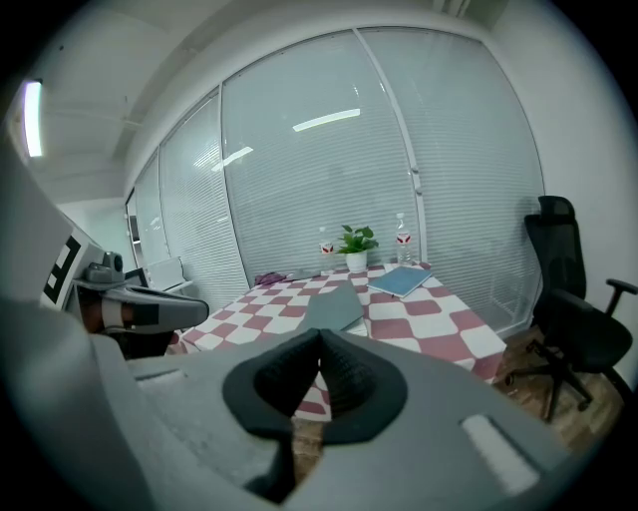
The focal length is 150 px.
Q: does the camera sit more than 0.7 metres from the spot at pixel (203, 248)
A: yes
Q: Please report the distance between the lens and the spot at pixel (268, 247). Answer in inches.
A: approx. 35.2 inches
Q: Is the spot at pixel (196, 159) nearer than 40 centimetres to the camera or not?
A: no
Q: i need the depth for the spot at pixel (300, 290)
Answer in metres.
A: approx. 0.597 metres
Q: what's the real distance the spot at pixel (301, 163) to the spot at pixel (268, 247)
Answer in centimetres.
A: approx. 51.9 centimetres
